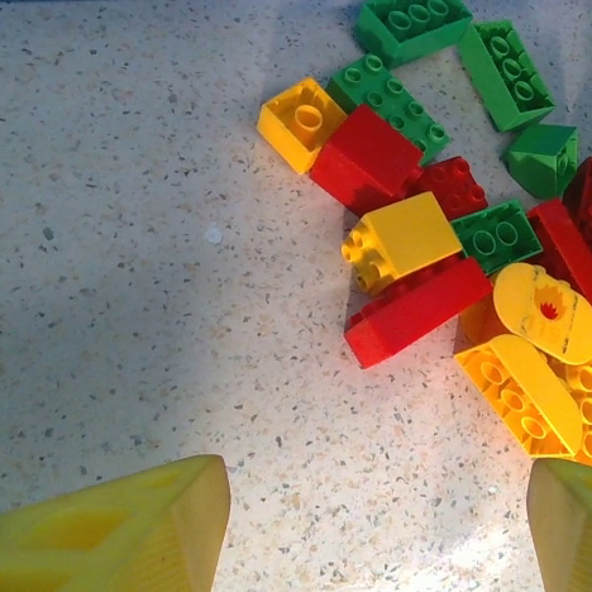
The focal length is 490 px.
Printed on a clear overhead transparency and flipped over, which side of the yellow lego at (402, 237) would the green brick at (501, 70) show up on, right or left? Format: JSON Answer: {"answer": "left"}
Which side of the green brick at (501, 70) is the inner side, facing the yellow lego at (402, 237), in the image, left or right? Format: JSON Answer: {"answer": "left"}
Ranking the objects by how close they appear to the image's bottom edge, closest first, does the green brick at (501, 70) rank above the yellow lego at (402, 237)? Format: JSON Answer: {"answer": "no"}
